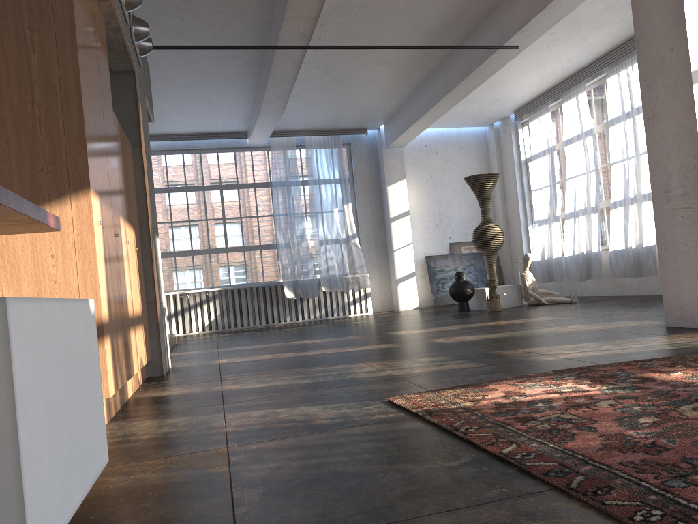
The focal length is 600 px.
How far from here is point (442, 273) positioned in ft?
43.9

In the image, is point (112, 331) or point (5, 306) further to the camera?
point (112, 331)

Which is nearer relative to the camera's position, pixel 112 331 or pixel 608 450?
pixel 608 450

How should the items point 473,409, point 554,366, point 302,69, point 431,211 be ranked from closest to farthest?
point 473,409, point 554,366, point 302,69, point 431,211

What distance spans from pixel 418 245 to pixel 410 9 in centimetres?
657

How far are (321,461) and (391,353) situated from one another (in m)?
3.15

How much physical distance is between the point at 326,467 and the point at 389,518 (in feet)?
1.81

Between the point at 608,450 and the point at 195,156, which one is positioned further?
the point at 195,156

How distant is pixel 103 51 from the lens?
416cm

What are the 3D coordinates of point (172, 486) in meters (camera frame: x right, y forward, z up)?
(-0.68, 2.04, -0.71)

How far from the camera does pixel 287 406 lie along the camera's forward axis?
10.8 feet

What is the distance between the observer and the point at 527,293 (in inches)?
397

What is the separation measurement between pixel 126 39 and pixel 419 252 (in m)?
9.36

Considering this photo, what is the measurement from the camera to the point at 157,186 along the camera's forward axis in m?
12.1

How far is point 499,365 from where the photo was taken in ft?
13.1

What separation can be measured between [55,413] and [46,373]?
114 millimetres

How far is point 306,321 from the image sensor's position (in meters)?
12.4

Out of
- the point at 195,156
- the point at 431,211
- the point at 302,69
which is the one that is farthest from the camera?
the point at 431,211

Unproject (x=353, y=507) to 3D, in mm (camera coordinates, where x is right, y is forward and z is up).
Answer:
(-59, 1682, -646)

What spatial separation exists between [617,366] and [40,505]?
295 cm

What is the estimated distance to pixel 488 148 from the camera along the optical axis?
14016mm

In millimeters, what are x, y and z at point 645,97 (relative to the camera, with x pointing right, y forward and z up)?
(2330, 5190, 1529)

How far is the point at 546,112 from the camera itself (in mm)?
11806
